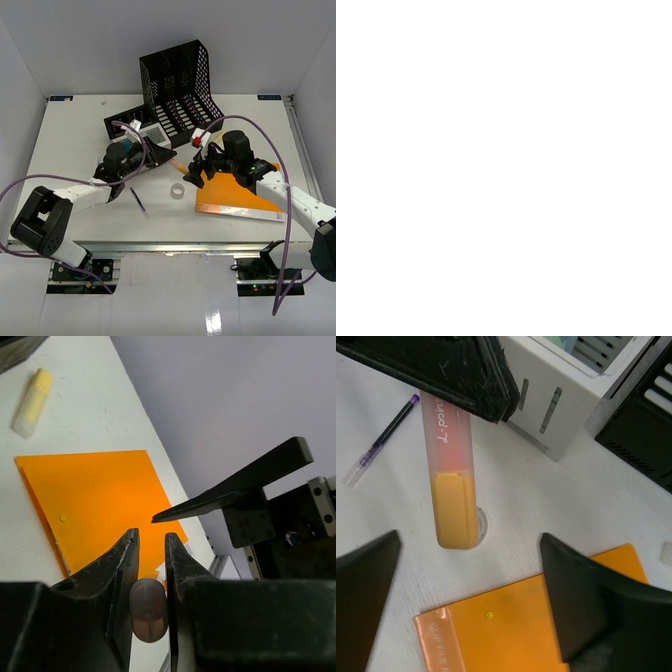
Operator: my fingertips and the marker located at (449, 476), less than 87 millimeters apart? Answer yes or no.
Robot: yes
